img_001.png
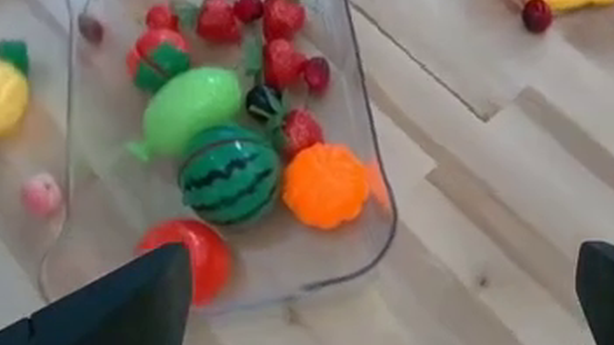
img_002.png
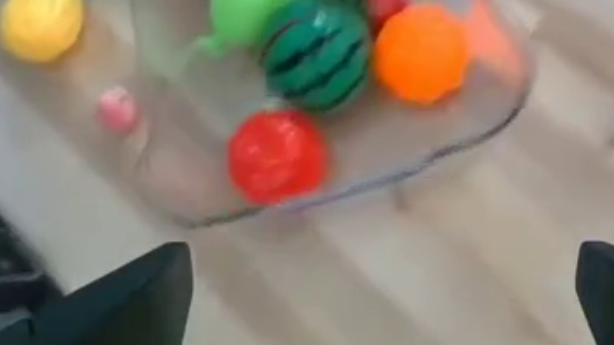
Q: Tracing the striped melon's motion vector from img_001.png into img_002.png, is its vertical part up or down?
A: up
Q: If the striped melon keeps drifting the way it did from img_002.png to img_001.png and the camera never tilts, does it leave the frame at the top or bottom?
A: bottom
